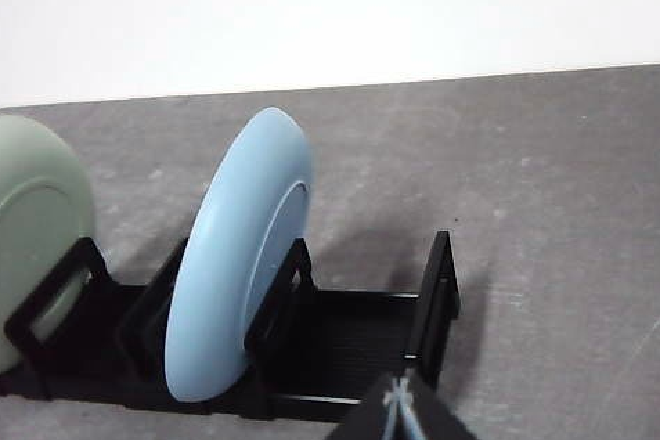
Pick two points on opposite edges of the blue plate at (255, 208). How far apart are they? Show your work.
True span ≈ 18.1 cm
Edge pixels: (176, 397), (293, 120)
Apparent span = √((293 - 176)² + (397 - 120)²) = 301 px
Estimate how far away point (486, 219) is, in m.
0.57
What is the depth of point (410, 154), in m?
0.67
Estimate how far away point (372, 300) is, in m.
0.49
